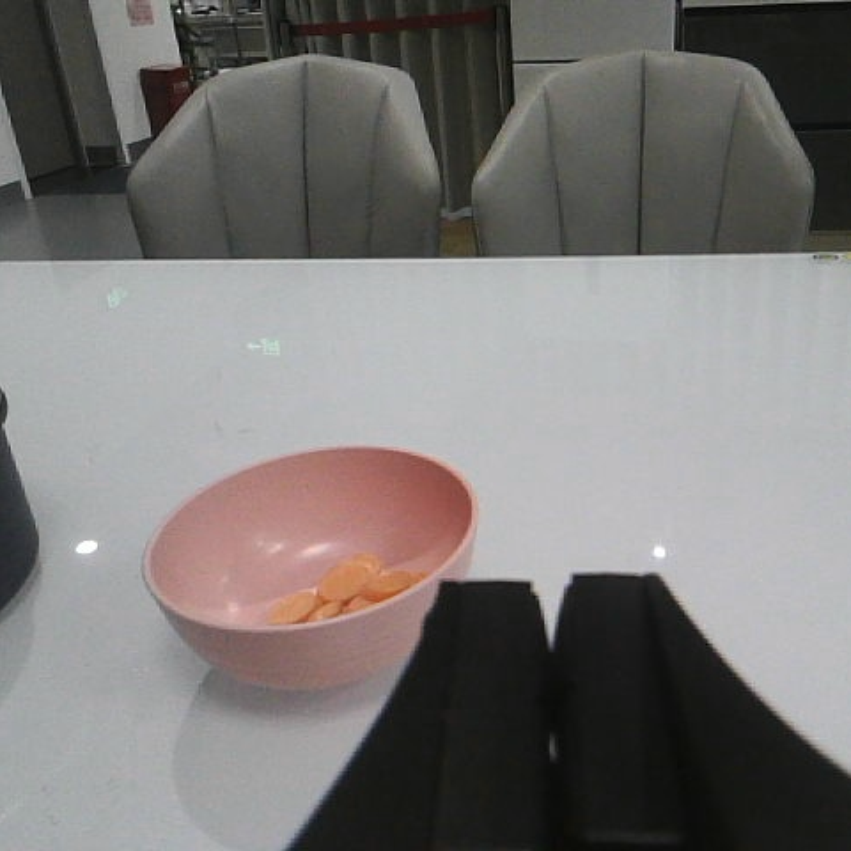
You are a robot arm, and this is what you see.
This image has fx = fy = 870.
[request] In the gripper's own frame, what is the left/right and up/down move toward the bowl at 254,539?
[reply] Aligning the claw with the bowl at 254,539 in gripper coordinates takes 134 millimeters to the left and 131 millimeters down.
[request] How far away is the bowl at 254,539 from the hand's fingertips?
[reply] The fingertips are 321 millimeters from the bowl at 254,539.
